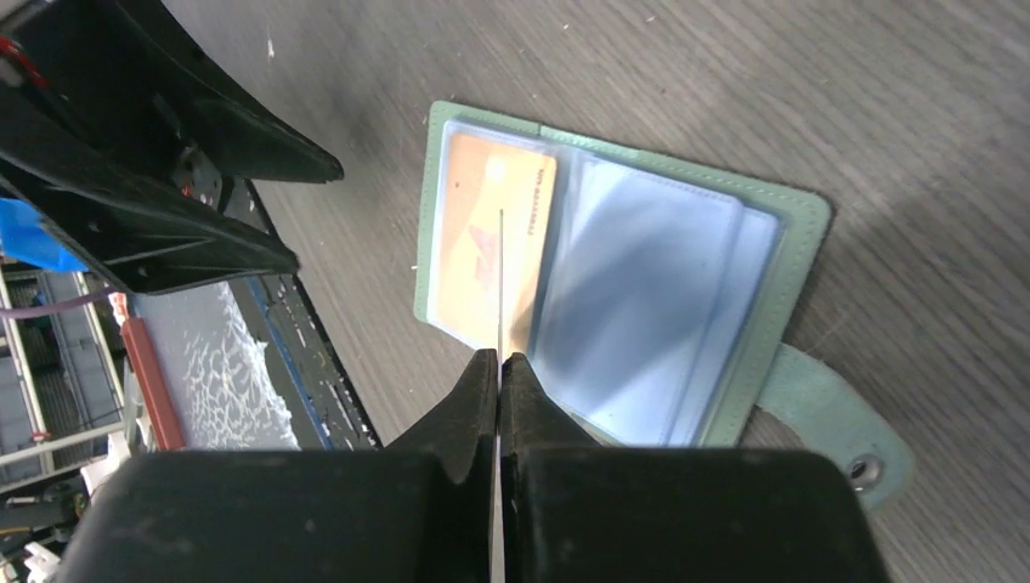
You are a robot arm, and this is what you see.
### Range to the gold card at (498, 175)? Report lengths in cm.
~20.1 cm.

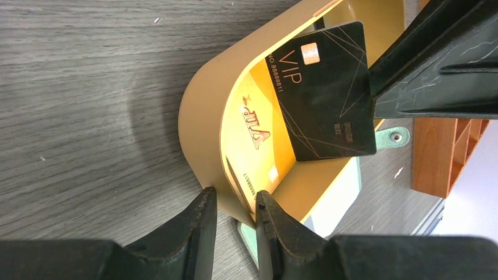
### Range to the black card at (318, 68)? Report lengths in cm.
~16.5 cm.

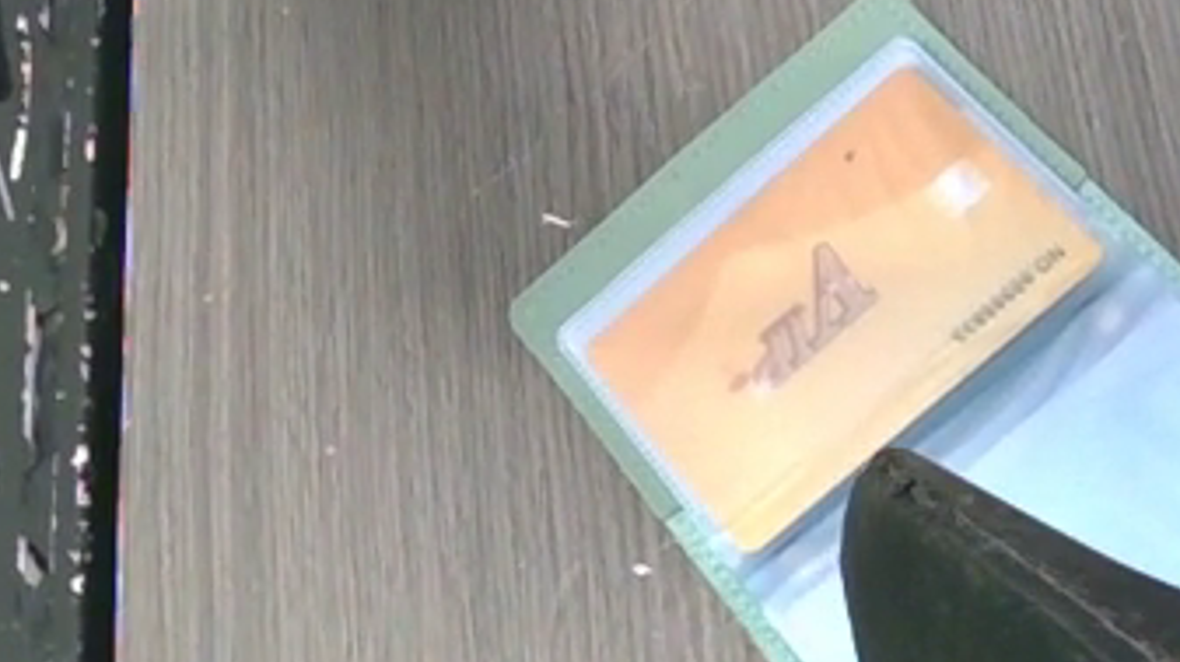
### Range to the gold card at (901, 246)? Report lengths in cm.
~28.6 cm.

